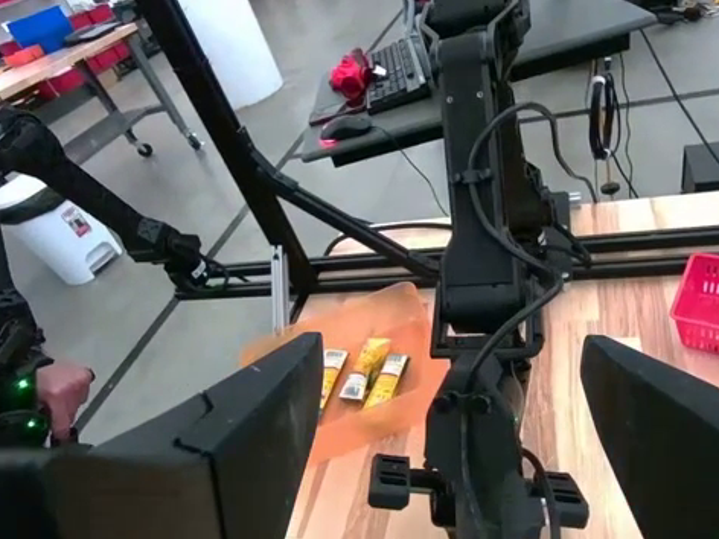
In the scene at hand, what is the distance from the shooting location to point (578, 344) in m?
0.596

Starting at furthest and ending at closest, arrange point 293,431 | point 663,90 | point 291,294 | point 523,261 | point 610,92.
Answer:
1. point 663,90
2. point 610,92
3. point 291,294
4. point 523,261
5. point 293,431

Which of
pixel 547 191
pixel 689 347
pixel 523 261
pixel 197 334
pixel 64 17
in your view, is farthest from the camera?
pixel 64 17

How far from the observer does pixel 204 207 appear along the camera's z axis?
3.232 meters

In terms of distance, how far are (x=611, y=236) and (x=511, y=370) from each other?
0.446 meters

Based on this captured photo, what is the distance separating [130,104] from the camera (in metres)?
4.717

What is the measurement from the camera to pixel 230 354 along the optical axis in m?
2.159

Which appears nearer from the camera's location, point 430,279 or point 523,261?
point 523,261

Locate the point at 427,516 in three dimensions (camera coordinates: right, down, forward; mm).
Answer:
(70, 253, 500)

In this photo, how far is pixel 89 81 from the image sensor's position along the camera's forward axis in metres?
3.732

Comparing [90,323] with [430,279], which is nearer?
[430,279]

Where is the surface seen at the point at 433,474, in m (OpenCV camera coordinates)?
(0.063, 0.171, 0.410)

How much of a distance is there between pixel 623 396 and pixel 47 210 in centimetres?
318.9

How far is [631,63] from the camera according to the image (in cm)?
297.2

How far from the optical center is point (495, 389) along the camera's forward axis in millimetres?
315

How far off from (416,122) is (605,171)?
131.1cm

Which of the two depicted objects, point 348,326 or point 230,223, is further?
point 230,223

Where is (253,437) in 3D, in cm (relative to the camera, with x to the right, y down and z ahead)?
(-1.5, 2.4, 7.2)

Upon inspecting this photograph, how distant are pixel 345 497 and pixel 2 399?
39.1 cm

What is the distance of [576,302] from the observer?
648mm

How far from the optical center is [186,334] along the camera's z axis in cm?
237.5

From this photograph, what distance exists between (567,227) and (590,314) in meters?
0.161

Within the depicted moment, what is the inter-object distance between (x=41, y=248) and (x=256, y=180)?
2708 millimetres
